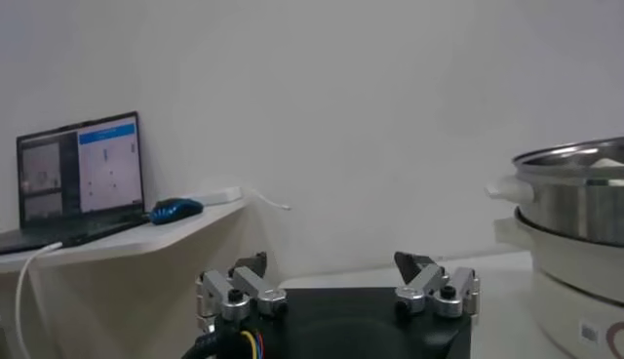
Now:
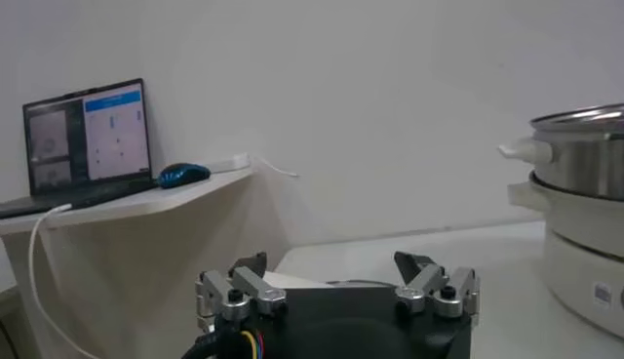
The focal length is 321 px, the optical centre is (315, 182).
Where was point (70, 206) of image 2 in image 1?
[61, 244]
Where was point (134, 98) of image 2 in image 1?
[128, 130]
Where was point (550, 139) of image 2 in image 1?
[531, 180]
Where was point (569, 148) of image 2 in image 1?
[550, 190]
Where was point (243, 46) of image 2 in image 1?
[237, 81]
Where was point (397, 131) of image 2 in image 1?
[387, 163]
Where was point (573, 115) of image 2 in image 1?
[553, 151]
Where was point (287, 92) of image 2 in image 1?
[279, 125]
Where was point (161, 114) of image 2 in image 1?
[155, 146]
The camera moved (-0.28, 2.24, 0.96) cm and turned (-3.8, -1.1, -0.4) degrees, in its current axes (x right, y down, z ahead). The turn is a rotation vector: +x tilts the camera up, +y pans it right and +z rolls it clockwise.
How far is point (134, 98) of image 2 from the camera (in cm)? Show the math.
In image 1: (128, 130)
Lens distortion: small
With the camera's turn undone = (128, 130) rotated by (3.8, 1.1, 0.4) degrees = (134, 107)
Disparity in y = 107 - 98 = 9 px, too small to triangulate
Depth ≈ 74.9 cm
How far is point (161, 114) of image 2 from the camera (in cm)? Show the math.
In image 1: (155, 146)
Lens distortion: small
With the camera's turn undone = (155, 146) rotated by (3.8, 1.1, 0.4) degrees = (161, 124)
Disparity in y = 124 - 114 = 10 px
Pixels from centre = 124 - 182 = -58 px
Depth = (focal length · move down - pixels from centre · move ahead) / disparity = (321 · 2.24 - (-58) · 0.96) / 10 = (719.04 - (-55.68)) / 10 = 774.72 / 10 = 77.5 cm
